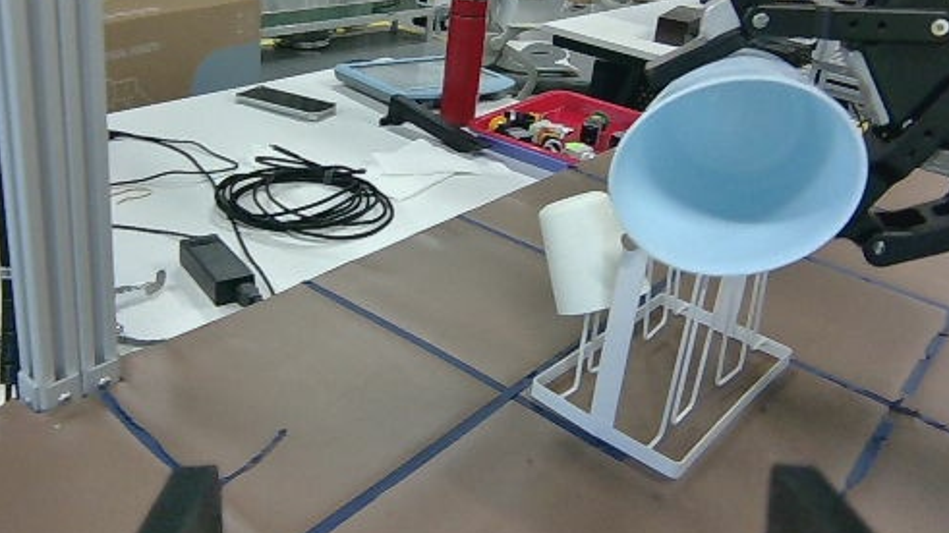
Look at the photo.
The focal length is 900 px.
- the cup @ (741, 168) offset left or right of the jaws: Right by 11 centimetres
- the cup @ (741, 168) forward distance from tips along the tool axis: 22 centimetres
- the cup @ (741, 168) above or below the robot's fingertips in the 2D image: Above
